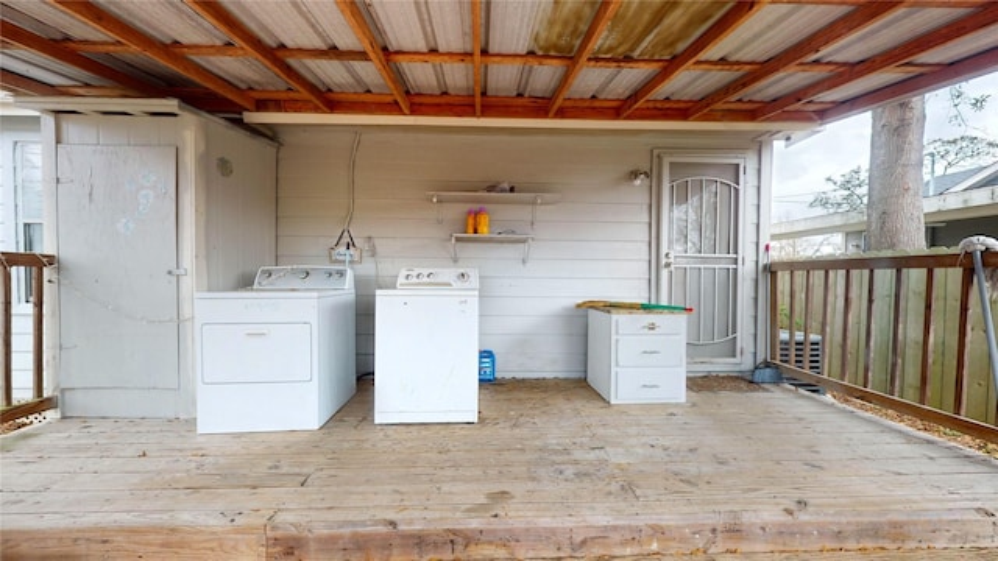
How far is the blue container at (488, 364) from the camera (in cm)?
362.9
